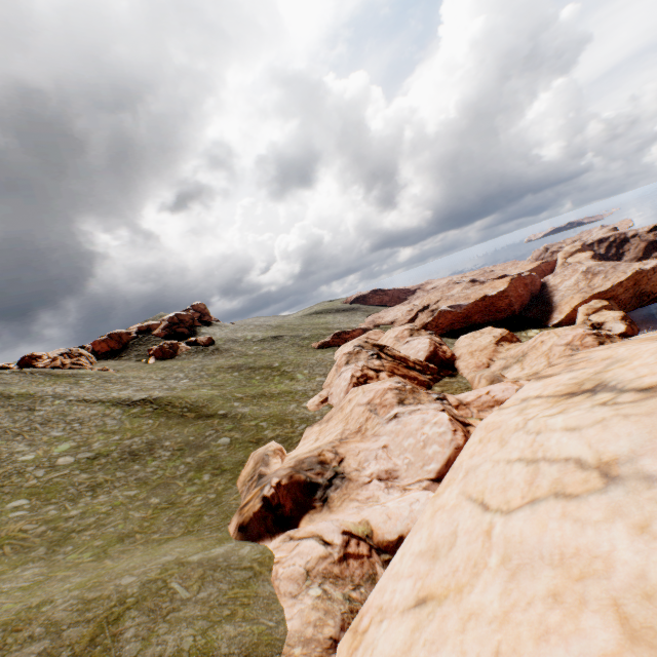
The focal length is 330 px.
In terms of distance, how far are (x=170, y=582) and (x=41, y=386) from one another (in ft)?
145

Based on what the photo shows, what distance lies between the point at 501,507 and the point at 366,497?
1885 centimetres

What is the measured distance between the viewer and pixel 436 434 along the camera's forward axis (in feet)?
71.6

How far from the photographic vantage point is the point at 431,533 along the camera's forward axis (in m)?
4.14

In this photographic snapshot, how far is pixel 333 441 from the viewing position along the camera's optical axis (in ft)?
87.4

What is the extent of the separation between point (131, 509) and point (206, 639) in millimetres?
14556

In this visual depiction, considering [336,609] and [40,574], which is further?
[40,574]

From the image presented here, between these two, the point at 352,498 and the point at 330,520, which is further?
the point at 352,498

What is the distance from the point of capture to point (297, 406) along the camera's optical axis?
41125 millimetres

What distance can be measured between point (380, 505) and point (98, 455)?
26.1 m

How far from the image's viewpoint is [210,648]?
11617 millimetres

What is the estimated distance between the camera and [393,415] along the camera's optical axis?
26.3 metres

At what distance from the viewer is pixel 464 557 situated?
339 centimetres

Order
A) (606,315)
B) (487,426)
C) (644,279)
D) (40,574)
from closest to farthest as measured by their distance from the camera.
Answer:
(487,426), (40,574), (606,315), (644,279)

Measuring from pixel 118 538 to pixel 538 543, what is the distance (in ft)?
81.2

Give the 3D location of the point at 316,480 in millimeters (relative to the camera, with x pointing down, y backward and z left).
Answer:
(10485, -22594, 812)

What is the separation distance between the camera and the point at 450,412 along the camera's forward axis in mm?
26172

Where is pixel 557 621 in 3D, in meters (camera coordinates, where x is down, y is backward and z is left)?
(1.99, -2.23, -1.56)

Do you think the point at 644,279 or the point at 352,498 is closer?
the point at 352,498

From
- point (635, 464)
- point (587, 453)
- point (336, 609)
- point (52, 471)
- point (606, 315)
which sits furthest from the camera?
point (606, 315)

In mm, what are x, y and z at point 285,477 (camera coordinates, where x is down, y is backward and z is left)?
(9811, -21578, 2798)

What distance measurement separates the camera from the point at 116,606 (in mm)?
12742

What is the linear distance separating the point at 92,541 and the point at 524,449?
25.1 m
